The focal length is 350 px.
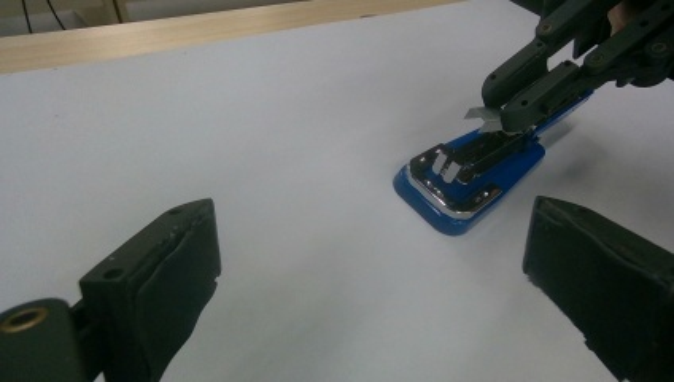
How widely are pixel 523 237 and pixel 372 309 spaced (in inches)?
4.62

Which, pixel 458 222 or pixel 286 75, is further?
pixel 286 75

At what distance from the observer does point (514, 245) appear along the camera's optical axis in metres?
0.216

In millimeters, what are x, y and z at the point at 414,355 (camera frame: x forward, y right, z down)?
(162, 36, 78)

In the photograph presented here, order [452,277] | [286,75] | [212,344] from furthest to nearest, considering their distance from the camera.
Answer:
[286,75] → [452,277] → [212,344]

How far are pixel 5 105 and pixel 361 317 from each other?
261 mm

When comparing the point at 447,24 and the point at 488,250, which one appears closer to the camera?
the point at 488,250

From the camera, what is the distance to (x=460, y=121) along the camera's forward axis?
0.298 meters

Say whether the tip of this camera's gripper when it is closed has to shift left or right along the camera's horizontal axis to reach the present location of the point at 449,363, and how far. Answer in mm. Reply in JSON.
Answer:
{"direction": "right", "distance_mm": 43}

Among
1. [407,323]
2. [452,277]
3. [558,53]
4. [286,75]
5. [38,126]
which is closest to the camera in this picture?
[407,323]

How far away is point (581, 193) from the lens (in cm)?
26.2

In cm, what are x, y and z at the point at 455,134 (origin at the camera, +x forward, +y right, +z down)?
(28.4, 9.7, -4.7)

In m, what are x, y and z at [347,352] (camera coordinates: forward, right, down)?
(0.158, 0.005, 0.074)

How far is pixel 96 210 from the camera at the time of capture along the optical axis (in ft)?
0.605

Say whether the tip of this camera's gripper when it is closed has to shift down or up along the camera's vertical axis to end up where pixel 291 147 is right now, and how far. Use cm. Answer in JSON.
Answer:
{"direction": "up", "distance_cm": 3.8}

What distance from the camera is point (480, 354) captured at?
16.8cm

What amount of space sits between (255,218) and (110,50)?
247mm

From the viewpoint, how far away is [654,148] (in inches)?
12.72

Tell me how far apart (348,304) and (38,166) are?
0.632 ft

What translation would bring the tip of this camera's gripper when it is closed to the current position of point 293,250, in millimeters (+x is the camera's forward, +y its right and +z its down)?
(75, -34, 25)

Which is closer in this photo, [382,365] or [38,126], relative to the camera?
[382,365]

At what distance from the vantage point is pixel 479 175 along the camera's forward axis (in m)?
0.218

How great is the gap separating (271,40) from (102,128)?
0.175m

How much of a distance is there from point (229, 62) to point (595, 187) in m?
0.316

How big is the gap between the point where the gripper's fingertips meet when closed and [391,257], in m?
0.091

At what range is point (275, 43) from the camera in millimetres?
331

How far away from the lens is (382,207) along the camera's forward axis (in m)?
0.219
